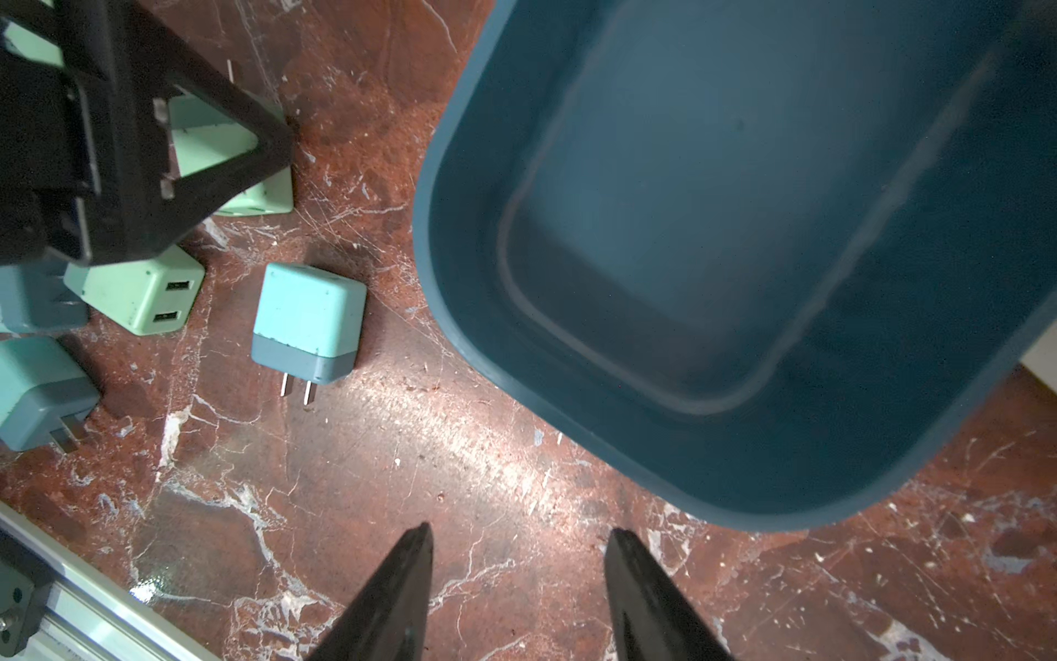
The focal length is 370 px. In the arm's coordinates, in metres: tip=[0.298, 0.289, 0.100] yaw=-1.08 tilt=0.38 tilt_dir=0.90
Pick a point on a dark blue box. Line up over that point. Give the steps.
Dark blue box: pixel (744, 474)
Going straight down, the gripper lands at: (547, 418)
Gap right in the picture ≈ 0.072 m
Gap up in the picture ≈ 0.001 m
Picture right, in the arm's axes = (cos(yaw), sin(yaw)) = (cos(-1.08), sin(-1.08)) = (0.471, -0.882)
Picture up, in the arm's axes = (-sin(yaw), cos(yaw)) = (0.882, 0.471)
Move = gap right × picture right + gap up × picture up = 0.072 × (0.471, -0.882) + 0.001 × (0.882, 0.471) = (0.035, -0.063) m
New position = tip + move = (0.298, 0.289) + (0.035, -0.063) = (0.333, 0.226) m
Length of the move = √(0.035² + (-0.063)²) = 0.072 m
Lined up before moving (within 0.02 m)? 0.072 ≥ 0.02, so no
